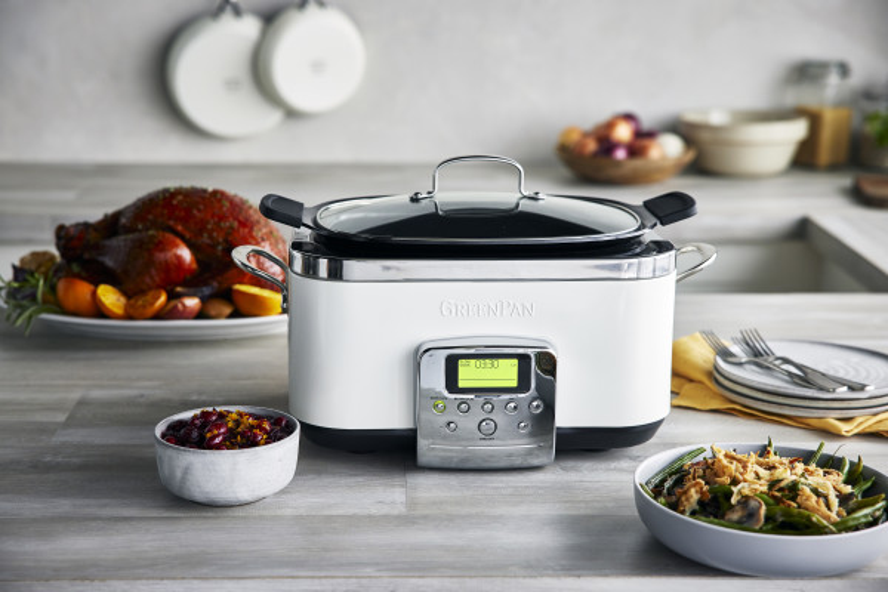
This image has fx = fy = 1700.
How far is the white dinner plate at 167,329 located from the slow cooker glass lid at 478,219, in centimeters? ~54.5 centimeters
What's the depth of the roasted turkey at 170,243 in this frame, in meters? Maybe 2.031 meters.
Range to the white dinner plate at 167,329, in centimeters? The white dinner plate at 167,329 sits about 198.8 centimeters away.
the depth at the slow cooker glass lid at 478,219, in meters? That's 1.591 meters.
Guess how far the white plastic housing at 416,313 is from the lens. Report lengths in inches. 61.6 inches.
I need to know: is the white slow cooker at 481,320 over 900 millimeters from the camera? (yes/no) yes
